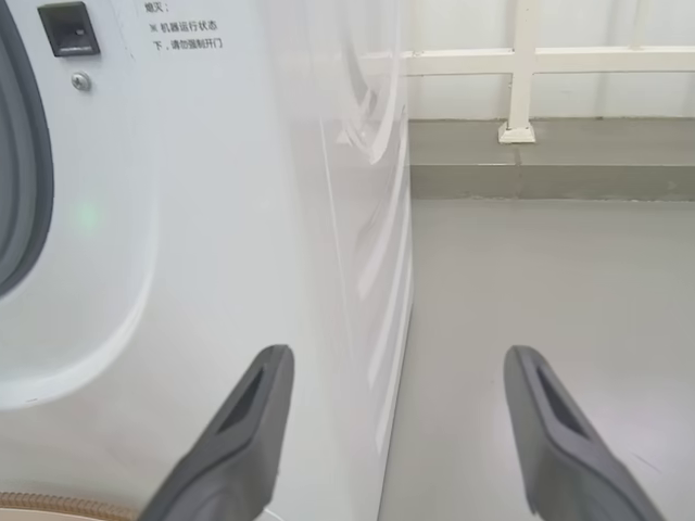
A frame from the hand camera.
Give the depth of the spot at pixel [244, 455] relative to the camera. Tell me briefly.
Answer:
About 0.079 m.
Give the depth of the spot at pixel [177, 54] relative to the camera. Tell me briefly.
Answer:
About 0.231 m.
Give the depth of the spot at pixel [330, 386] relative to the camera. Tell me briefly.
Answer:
About 0.331 m.
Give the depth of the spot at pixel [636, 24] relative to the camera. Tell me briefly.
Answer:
About 1.026 m.
